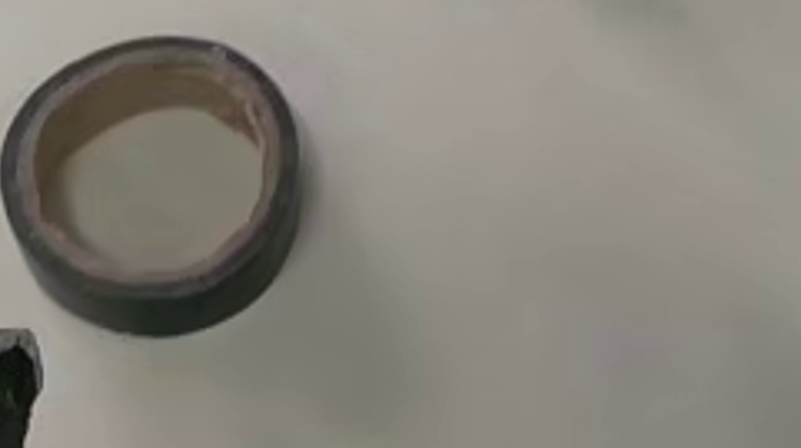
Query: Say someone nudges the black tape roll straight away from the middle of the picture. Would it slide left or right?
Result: Left.
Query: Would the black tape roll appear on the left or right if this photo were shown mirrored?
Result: Right.
